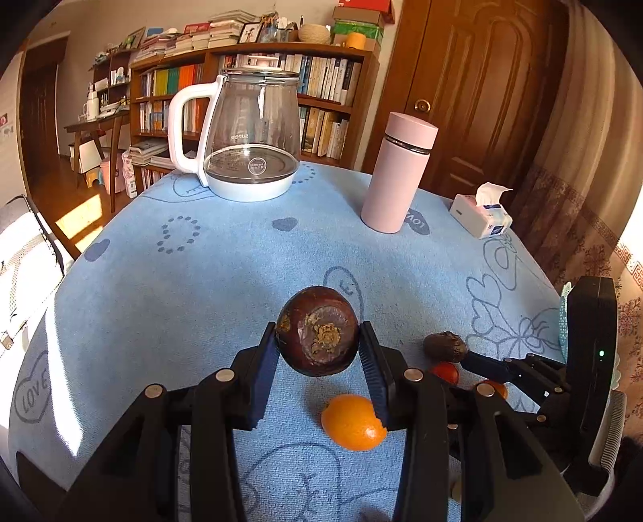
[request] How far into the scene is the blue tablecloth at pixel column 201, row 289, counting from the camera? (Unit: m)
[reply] Roughly 0.204 m from the viewpoint.
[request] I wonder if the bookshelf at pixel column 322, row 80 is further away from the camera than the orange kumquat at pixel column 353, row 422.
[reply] Yes
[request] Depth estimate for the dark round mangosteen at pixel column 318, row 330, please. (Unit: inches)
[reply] 4.1 in, roughly.
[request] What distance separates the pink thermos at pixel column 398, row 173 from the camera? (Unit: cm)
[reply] Estimated at 27.9 cm.
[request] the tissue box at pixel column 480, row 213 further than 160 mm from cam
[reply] Yes
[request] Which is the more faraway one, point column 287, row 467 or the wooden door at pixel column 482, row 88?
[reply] The wooden door at pixel column 482, row 88, it's more distant.
